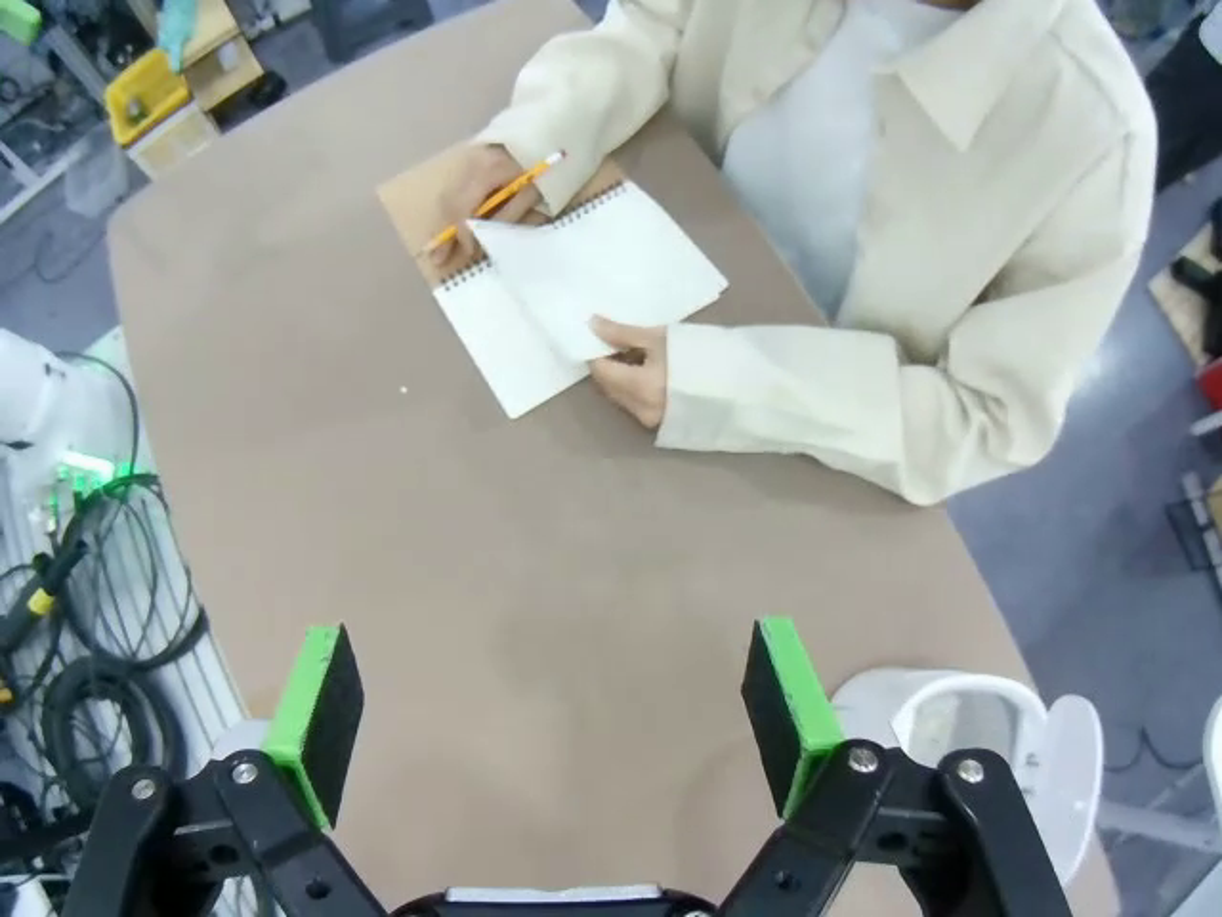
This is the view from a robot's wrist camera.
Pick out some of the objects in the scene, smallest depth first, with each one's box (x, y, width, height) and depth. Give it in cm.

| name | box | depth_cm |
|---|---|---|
| white trash bin | [832, 669, 272, 217] | 35.1 |
| yellow plastic bin | [105, 50, 115, 128] | 141.8 |

